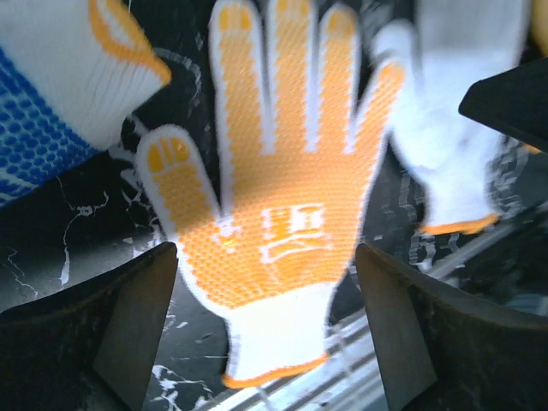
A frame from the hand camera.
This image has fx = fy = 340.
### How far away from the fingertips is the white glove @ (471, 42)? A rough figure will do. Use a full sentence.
Measured from the fingertips, the white glove @ (471, 42) is 223 millimetres away.

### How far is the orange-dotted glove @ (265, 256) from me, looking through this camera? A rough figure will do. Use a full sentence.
The orange-dotted glove @ (265, 256) appears at a camera distance of 205 millimetres.

